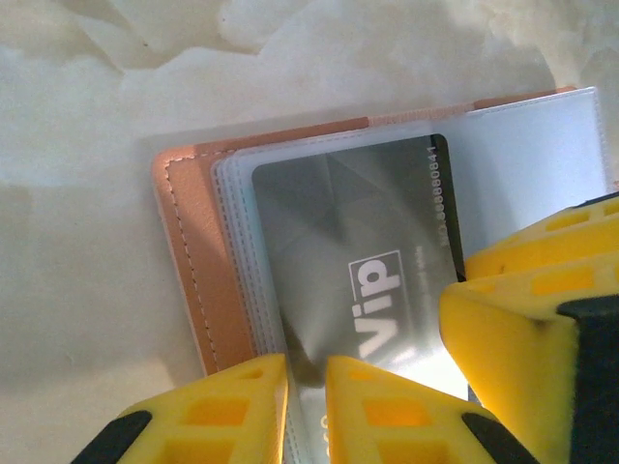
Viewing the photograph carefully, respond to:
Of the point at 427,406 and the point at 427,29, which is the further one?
the point at 427,29

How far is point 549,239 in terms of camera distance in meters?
0.094

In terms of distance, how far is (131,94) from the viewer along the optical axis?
0.290 feet

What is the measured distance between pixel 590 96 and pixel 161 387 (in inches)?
7.35

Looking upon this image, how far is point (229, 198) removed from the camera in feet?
0.289

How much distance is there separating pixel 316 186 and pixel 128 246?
4.6 centimetres

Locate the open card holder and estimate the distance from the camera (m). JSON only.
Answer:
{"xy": [194, 290], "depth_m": 0.090}

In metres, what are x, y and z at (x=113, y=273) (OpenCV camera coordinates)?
(-0.043, 0.009, 0.086)

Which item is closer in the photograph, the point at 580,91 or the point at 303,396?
the point at 303,396

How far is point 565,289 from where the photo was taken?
0.072 meters

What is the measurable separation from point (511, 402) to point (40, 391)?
9.4cm

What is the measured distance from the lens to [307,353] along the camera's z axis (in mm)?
94

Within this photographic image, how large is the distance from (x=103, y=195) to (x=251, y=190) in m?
0.034

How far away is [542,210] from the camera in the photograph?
0.433ft

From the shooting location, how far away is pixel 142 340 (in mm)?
88

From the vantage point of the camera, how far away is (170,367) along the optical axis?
0.091 meters

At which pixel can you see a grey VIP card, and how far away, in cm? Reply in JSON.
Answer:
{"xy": [348, 242], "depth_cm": 9.6}

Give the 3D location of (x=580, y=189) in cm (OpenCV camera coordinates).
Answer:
(10.6, -1.7, 14.3)

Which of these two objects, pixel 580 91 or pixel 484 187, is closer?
pixel 484 187
